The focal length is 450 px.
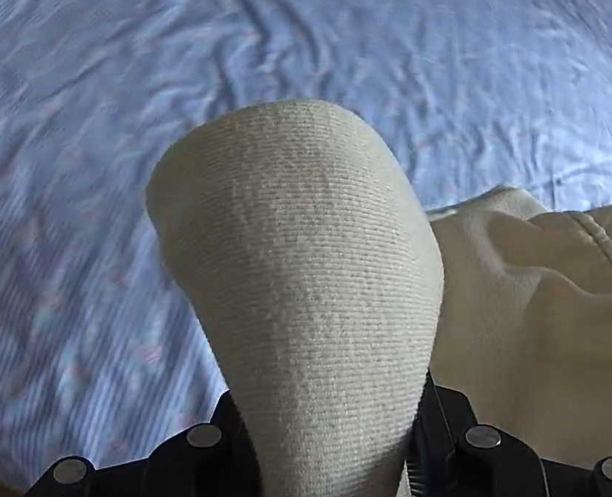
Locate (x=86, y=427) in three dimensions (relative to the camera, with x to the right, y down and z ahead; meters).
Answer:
(-0.188, 0.151, 0.332)

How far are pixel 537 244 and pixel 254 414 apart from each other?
0.201 meters

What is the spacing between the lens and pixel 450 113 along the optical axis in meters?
0.588

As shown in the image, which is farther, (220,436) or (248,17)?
(248,17)

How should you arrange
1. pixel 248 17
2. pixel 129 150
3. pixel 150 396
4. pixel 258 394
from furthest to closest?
pixel 248 17
pixel 129 150
pixel 150 396
pixel 258 394

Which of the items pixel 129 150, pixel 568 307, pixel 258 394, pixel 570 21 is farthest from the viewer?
pixel 570 21

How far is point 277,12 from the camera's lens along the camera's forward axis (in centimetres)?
56.2

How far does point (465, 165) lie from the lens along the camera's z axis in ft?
1.821

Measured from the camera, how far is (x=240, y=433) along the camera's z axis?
85 millimetres

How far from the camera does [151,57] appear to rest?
479 mm

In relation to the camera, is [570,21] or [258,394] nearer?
[258,394]

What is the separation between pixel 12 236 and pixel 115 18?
0.999 ft

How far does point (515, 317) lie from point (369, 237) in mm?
134

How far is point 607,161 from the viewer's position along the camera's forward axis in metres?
0.708

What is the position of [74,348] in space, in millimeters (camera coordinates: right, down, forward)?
(-201, 86, 350)

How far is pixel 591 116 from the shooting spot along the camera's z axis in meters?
0.755

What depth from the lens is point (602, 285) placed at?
0.628ft

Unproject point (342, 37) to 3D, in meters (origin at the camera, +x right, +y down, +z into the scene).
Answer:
(0.047, -0.293, 0.582)

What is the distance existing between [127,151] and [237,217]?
15.54 inches

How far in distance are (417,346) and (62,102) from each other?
478mm

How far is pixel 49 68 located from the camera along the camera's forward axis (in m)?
0.434

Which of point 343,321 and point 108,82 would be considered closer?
point 343,321

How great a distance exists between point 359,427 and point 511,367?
0.126m
